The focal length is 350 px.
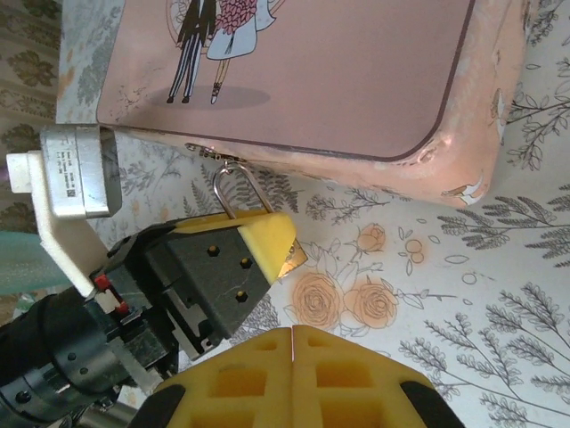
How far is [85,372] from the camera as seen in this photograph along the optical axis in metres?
0.160

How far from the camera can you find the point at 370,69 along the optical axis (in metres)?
0.118

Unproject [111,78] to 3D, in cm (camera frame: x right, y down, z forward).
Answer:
(-12.5, -9.6, 24.5)

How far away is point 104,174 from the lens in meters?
0.152

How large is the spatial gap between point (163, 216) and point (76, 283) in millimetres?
202

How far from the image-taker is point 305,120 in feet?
0.432

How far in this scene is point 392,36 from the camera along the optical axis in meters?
0.113

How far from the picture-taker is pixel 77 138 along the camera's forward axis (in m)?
0.147

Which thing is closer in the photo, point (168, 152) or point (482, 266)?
point (482, 266)

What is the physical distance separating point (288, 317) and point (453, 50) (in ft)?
0.635

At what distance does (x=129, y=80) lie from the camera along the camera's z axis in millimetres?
229

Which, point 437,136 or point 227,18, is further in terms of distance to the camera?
point 227,18

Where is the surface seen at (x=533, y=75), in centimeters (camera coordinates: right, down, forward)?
(11.9, -6.7, 16.6)

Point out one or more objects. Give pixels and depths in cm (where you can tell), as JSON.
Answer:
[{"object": "pink tin", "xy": [338, 71], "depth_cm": 12.6}, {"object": "padlock", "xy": [291, 259]}]

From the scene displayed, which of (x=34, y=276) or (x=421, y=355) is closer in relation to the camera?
(x=421, y=355)

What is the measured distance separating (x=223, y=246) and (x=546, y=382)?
15.9cm

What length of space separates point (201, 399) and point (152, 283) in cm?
11.4

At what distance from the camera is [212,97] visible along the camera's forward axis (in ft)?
0.553
